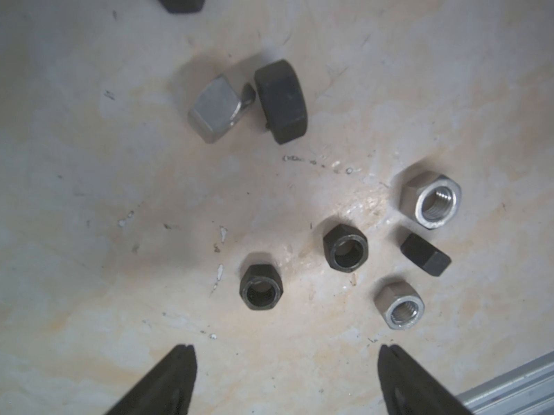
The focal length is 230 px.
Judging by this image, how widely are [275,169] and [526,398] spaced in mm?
277

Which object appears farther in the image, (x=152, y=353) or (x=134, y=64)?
(x=152, y=353)

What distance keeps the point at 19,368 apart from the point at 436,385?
208 mm

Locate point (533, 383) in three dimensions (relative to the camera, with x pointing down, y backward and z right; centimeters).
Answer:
(13.4, -17.9, 20.9)

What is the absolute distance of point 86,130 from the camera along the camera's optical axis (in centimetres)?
9.7

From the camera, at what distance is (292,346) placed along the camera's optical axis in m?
0.143

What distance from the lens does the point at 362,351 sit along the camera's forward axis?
0.150 meters

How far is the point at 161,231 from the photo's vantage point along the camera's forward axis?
0.371 feet

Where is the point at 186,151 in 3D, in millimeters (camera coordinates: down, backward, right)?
(-22, -103, -39)

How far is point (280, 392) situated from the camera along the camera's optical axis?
15.6 centimetres

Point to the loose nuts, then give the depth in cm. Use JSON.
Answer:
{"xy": [425, 254], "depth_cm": 11.3}

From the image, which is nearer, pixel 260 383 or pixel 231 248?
pixel 231 248

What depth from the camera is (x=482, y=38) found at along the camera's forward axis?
99mm

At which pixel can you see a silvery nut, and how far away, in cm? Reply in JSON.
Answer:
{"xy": [215, 111], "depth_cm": 8.0}

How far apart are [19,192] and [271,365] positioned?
15.5 cm

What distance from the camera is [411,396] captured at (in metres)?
0.067

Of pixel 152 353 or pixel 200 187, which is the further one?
pixel 152 353

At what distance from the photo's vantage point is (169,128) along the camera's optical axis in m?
0.100

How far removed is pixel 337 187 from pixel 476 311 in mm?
131
